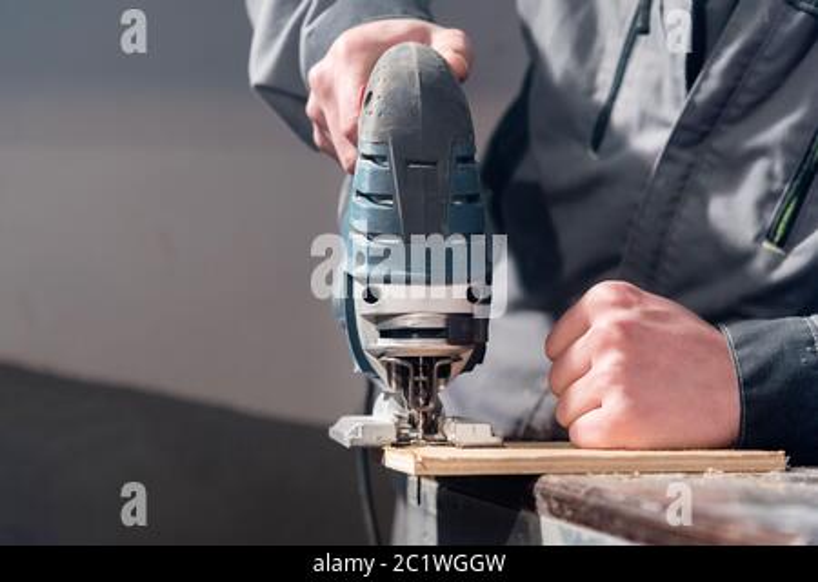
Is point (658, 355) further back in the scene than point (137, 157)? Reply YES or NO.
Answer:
NO
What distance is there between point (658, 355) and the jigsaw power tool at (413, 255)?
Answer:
0.14 meters
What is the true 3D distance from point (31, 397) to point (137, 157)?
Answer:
0.18 meters
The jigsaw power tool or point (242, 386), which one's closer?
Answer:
the jigsaw power tool
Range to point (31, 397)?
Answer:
1.46 meters
